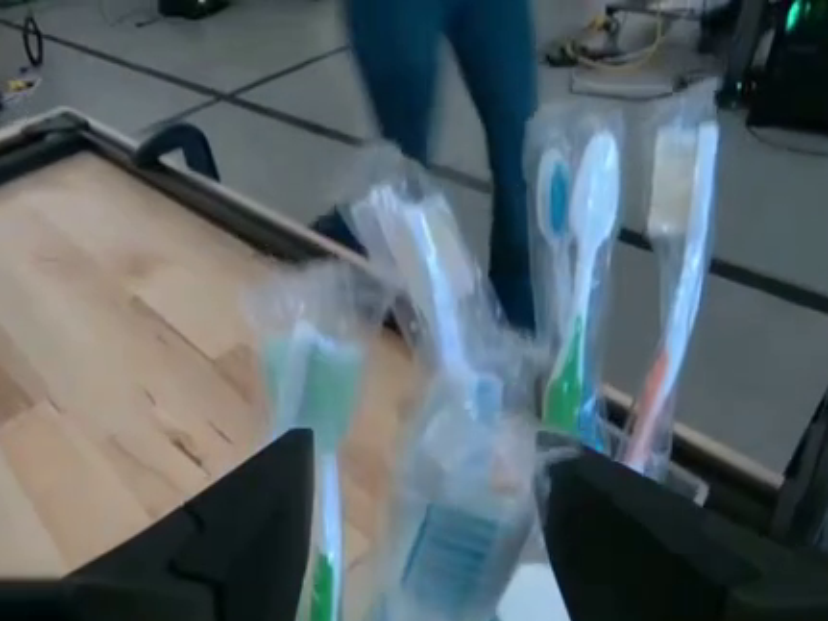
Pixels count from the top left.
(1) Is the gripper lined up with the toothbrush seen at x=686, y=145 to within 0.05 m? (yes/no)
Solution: no
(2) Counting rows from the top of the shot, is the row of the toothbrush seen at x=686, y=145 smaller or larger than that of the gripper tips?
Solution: smaller
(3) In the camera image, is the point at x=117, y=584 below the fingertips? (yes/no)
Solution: yes
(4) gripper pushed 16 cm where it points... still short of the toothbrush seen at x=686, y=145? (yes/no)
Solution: no
